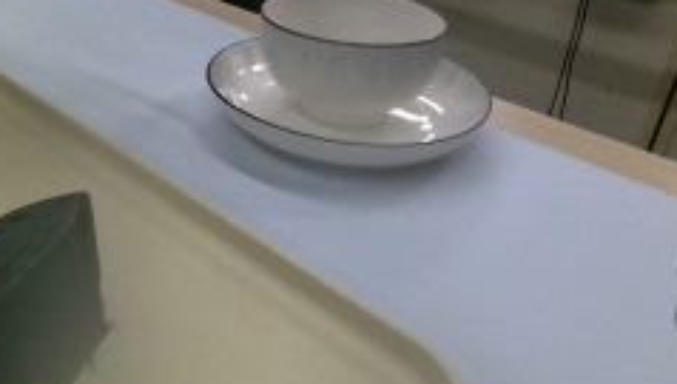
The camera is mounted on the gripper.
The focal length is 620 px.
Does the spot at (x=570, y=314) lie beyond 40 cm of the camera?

No.

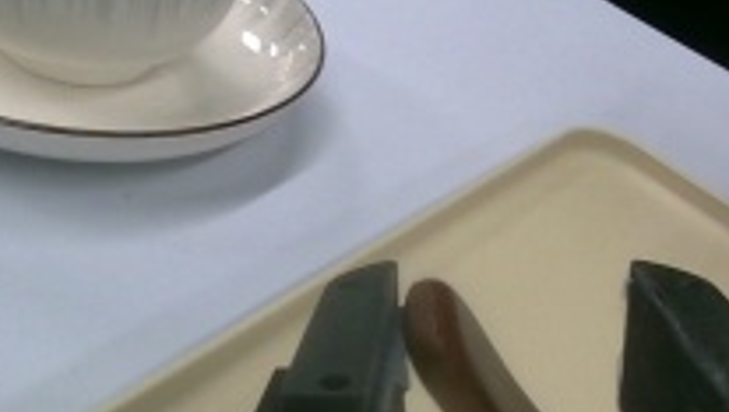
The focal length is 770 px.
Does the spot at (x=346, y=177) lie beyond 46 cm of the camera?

No.

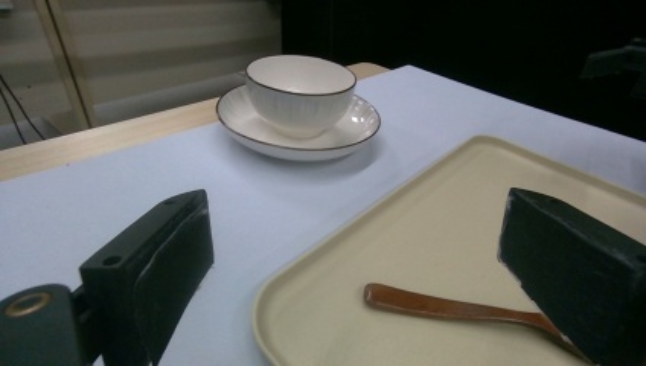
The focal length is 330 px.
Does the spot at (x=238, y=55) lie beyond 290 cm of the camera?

No.

